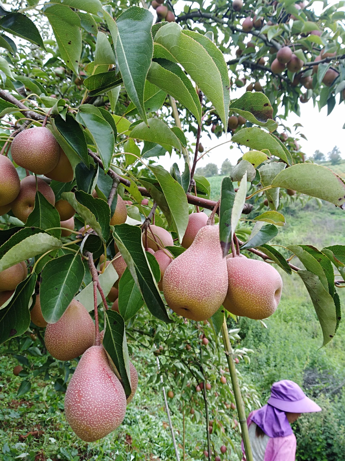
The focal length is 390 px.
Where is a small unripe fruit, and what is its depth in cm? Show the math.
Pixel: (36, 150)
Opposite edges: (14, 138), (57, 161)
Apparent size = √((57 - 14)² + (161 - 138)²) = 49 px
Physical size ≈ 6.2 cm
Distance = focal length × physical size / apparent size = 390 × 6.2 / 49 = 49.3 cm
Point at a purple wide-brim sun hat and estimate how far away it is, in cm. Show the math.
Pixel: (291, 398)
Opposite edges: (271, 389), (320, 411)
Apparent size = √((320 - 271)² + (411 - 389)²) = 54 px
Physical size ≈ 29.1 cm
Distance = focal length × physical size / apparent size = 390 × 29.1 / 54 = 210.2 cm
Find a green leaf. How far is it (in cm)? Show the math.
Pixel: (134, 52)
Opposite edges: (134, 6), (145, 122)
Apparent size = √((145 - 134)² + (122 - 6)²) = 117 px
Physical size ≈ 11.1 cm
Distance = focal length × physical size / apparent size = 390 × 11.1 / 117 = 37.0 cm
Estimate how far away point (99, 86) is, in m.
0.472
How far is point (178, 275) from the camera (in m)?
0.432
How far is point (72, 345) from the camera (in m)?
0.452
